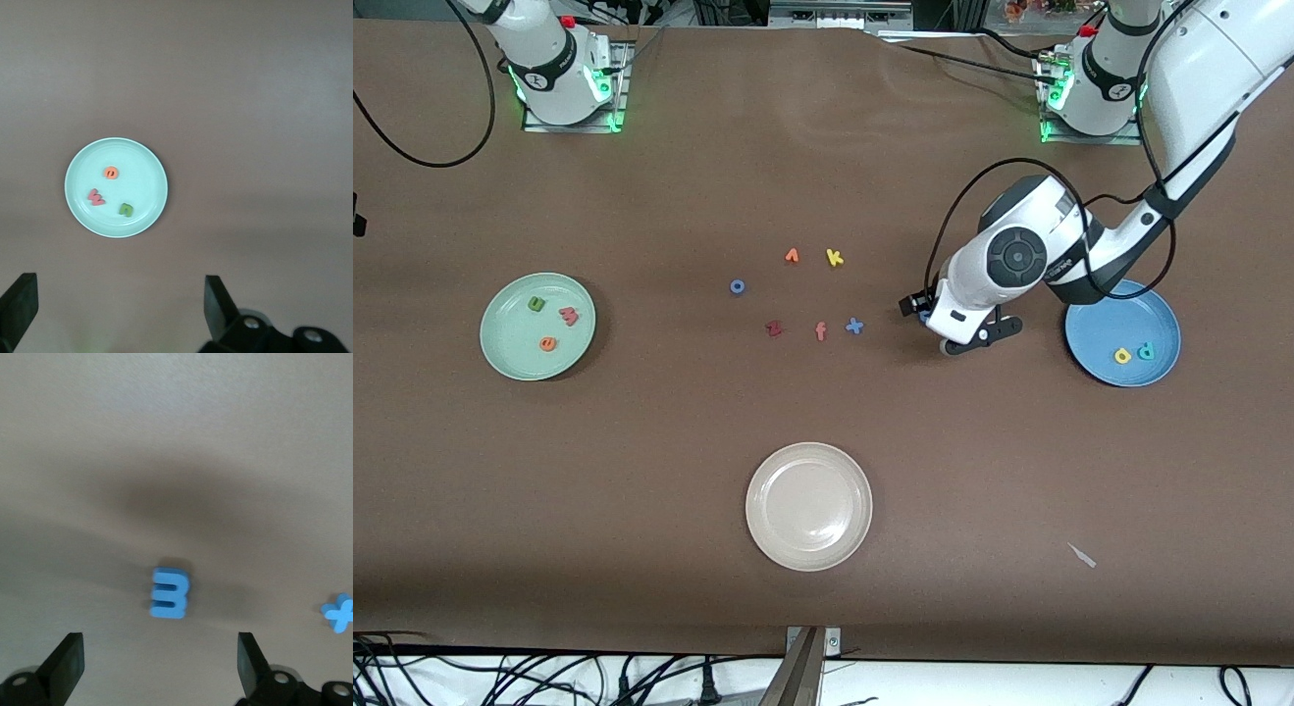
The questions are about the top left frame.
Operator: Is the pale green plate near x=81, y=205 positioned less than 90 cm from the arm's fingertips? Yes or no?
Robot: yes
